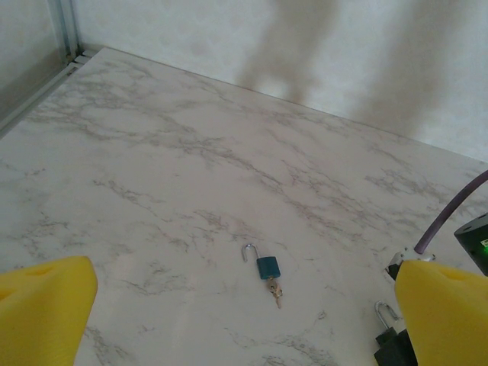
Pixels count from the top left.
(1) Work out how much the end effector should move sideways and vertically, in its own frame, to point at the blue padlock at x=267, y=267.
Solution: right: 2 centimeters and down: 20 centimeters
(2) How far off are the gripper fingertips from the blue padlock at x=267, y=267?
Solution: ~28 centimeters
